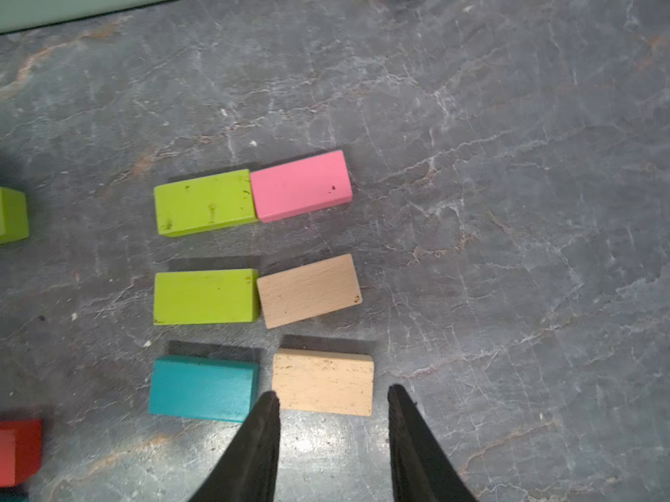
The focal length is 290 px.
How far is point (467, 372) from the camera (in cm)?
18.1
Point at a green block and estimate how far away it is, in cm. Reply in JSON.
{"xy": [204, 201], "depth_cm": 18.0}
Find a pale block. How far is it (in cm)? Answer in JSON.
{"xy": [323, 381], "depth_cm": 17.1}
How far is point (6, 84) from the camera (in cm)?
20.7
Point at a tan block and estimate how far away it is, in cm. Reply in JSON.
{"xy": [310, 290], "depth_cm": 17.5}
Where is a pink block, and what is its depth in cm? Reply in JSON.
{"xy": [300, 186], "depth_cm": 18.0}
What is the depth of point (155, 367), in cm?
17.3
